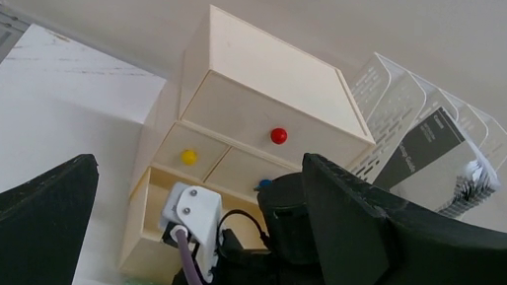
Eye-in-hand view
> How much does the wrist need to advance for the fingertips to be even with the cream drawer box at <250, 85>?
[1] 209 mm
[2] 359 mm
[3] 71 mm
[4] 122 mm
1
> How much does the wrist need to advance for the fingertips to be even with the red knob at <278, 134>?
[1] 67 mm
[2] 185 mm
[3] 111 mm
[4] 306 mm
2
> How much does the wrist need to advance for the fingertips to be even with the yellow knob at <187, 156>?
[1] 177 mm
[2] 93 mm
1
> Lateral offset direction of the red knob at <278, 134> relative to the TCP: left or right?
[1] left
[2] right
2
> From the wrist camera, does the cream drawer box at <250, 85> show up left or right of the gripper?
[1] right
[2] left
1
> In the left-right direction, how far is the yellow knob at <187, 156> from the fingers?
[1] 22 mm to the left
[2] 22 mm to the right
1
